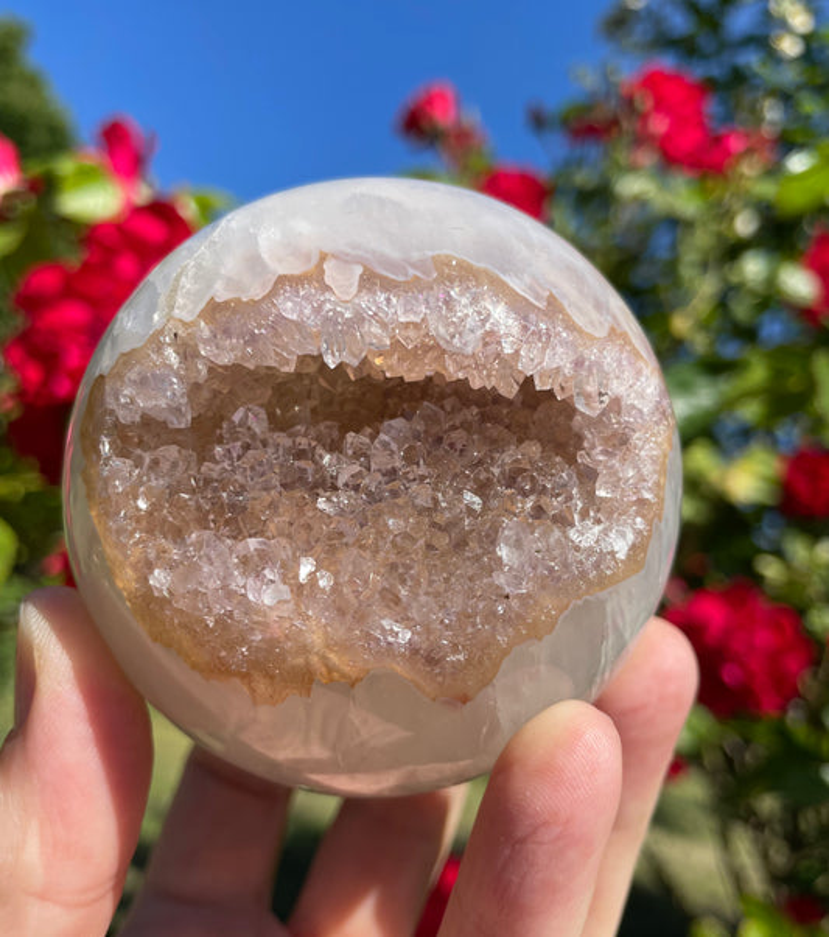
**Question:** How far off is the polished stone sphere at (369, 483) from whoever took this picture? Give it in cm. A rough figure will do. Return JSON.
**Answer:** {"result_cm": 14}

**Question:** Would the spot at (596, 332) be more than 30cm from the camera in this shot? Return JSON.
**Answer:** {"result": false}

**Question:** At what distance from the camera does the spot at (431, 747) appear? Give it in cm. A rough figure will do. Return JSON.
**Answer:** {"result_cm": 14}

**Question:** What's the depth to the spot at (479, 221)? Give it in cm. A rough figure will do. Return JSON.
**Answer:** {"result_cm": 15}

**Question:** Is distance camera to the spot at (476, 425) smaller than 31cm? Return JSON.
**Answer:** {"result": true}

